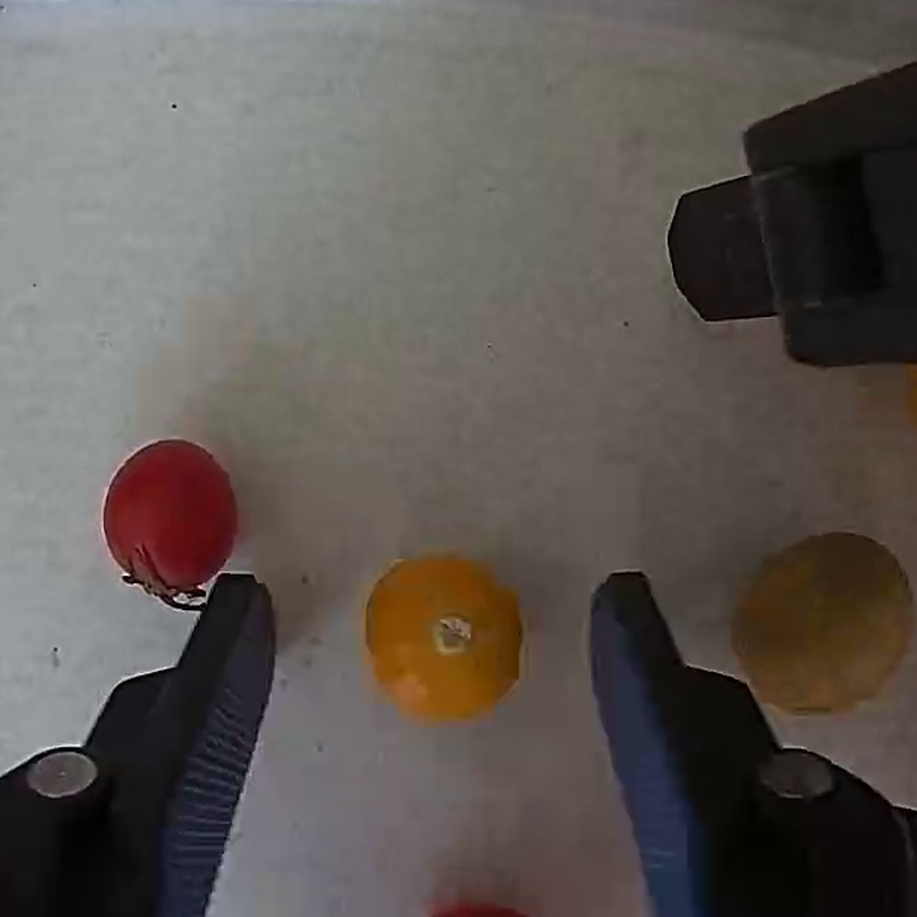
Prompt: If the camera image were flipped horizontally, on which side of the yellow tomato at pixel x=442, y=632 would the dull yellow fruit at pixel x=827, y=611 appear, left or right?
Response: left

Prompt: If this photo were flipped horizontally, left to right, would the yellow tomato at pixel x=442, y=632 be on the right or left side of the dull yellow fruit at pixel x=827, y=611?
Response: right

